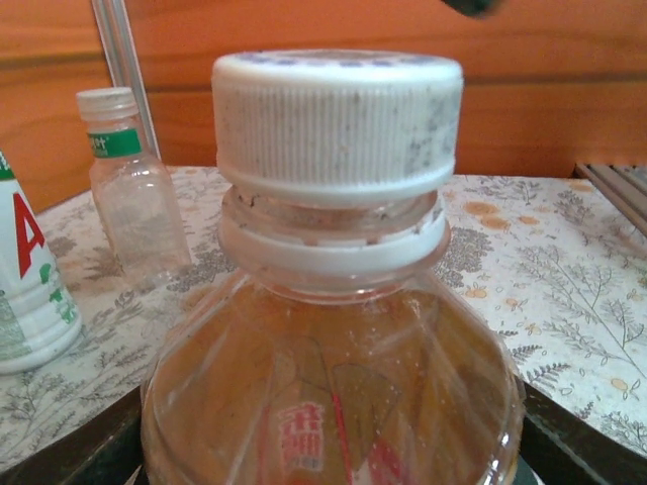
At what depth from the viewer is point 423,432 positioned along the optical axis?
62mm

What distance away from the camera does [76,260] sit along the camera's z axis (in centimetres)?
39.9

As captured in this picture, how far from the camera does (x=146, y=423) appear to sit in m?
0.065

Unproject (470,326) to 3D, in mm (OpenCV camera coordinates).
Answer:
(29, 17, 78)

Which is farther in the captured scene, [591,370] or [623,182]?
[623,182]

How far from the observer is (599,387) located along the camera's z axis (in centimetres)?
23.0

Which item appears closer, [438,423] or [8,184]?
[438,423]

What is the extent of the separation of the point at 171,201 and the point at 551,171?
0.542 metres

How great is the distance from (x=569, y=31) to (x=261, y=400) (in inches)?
24.77

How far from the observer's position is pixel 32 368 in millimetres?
263

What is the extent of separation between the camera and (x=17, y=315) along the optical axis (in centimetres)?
24.4

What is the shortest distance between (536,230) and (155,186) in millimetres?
371

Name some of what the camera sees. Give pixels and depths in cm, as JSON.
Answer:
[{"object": "amber plastic bottle", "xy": [334, 404], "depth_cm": 6.4}]

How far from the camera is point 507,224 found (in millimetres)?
424

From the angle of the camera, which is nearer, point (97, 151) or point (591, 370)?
point (591, 370)

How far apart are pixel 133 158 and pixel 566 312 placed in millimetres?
351

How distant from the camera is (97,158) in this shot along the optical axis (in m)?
0.304

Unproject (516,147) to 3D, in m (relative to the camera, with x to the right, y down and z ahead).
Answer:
(0.286, -0.141, 0.584)
